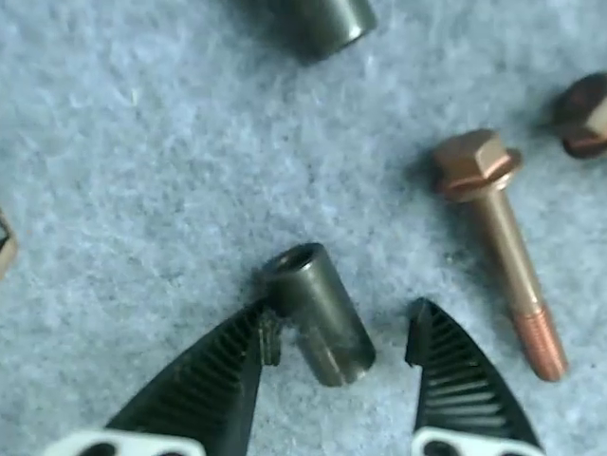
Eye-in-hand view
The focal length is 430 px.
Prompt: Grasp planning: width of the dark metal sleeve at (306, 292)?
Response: 1.5 centimetres

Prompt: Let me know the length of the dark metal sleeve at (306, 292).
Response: 3.8 centimetres

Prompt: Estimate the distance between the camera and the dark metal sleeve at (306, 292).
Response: 10.3 centimetres

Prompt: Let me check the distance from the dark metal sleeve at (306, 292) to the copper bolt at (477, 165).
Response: 4.8 centimetres

